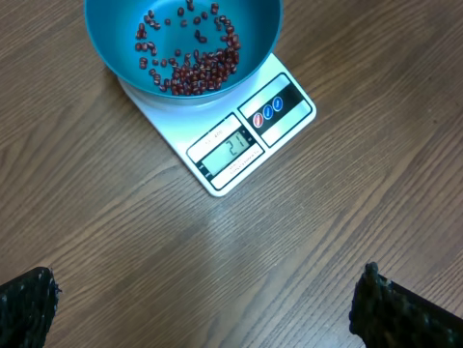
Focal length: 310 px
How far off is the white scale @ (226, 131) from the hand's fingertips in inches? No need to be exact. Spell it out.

Ten inches.

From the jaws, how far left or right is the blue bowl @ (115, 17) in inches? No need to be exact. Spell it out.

Left by four inches.

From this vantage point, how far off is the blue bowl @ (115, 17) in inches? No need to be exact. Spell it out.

Twelve inches.

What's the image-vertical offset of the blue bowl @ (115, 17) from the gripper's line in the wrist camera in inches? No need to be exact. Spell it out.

Up by three inches.

